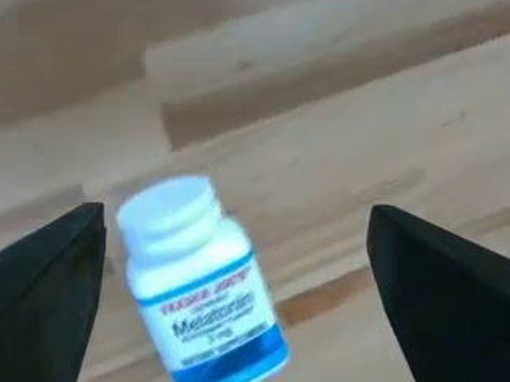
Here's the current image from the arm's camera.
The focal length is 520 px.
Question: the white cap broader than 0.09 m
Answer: No.

